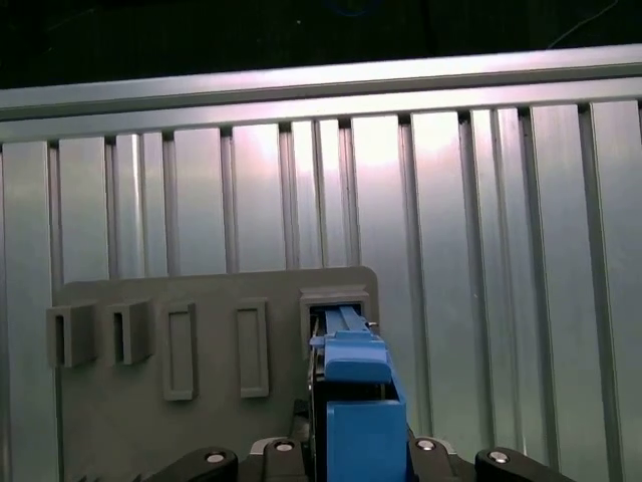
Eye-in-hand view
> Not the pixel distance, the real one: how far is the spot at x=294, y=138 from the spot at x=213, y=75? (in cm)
6.8
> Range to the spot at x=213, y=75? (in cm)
26.1
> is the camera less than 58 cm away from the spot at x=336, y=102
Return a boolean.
true
